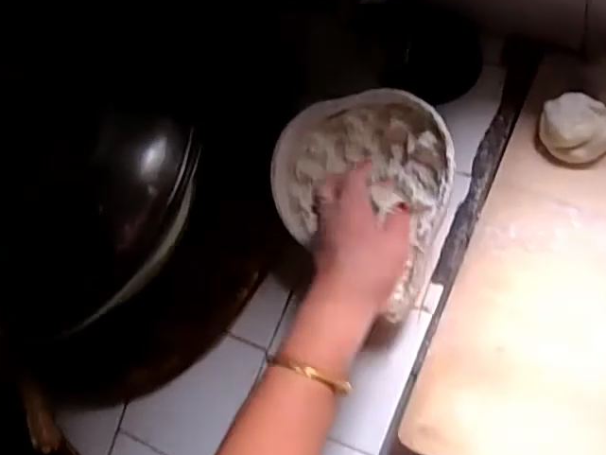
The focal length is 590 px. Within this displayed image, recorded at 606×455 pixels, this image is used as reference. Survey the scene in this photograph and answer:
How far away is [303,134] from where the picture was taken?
56.2cm

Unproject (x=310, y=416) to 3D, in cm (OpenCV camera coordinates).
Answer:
(0.3, 12.4, 37.2)

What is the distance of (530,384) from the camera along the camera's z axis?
1.589 ft

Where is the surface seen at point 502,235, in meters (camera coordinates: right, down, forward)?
(0.195, 0.005, 0.555)

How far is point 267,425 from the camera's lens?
352 millimetres

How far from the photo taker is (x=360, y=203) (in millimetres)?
432

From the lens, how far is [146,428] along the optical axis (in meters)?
0.623

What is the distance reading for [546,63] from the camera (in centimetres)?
61.4

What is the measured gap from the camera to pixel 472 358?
51.4 centimetres

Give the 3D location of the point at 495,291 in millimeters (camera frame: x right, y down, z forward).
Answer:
(183, 58, 532)

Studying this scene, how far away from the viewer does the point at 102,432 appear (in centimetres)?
63.3

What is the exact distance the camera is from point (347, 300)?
39.9cm
